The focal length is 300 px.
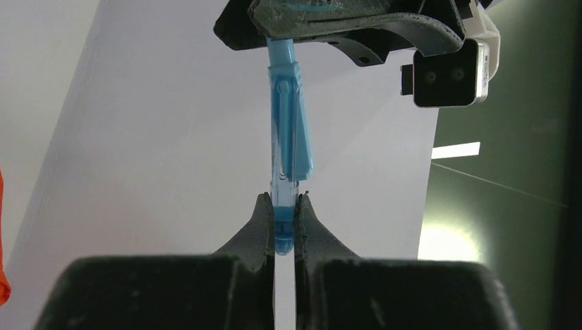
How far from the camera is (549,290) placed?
1.36m

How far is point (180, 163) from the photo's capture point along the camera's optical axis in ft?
2.14

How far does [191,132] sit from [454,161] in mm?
1183

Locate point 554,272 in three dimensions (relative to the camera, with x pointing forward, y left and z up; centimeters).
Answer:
(136.9, -123.3, -49.4)

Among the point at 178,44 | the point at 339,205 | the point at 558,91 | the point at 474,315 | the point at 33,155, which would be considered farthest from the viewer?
the point at 558,91

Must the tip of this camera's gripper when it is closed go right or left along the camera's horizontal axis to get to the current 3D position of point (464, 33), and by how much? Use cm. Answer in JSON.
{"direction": "right", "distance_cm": 9.3}

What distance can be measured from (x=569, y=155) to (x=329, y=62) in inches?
55.79

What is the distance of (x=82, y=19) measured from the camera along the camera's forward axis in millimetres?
548

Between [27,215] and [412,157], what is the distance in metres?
0.91

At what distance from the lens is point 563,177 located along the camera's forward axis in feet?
4.63

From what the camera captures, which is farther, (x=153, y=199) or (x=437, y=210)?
(x=437, y=210)

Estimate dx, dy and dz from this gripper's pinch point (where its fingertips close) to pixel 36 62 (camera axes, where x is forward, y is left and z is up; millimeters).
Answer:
(298, 383, 175)

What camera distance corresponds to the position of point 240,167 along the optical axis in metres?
0.70

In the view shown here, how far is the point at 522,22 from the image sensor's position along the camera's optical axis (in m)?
1.45

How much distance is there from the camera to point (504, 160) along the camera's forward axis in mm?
1381

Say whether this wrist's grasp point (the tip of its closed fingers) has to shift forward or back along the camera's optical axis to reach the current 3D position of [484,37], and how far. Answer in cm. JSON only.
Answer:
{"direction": "forward", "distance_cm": 3.7}

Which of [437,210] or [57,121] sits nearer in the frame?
[57,121]

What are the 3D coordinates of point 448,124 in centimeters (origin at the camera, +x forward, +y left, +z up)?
(135.1, -72.7, 19.2)

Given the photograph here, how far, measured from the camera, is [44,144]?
1.738ft

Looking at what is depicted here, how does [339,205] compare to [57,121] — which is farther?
[339,205]

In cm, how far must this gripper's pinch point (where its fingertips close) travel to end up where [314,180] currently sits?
61.5

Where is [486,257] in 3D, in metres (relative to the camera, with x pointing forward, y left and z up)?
(1.330, -0.893, -0.413)

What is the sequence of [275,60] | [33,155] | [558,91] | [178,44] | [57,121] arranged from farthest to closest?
[558,91] → [178,44] → [57,121] → [33,155] → [275,60]

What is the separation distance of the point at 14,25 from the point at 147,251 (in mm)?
434

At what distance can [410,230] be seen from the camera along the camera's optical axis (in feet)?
2.78

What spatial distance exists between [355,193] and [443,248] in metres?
0.77

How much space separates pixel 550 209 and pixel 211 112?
1.61 meters
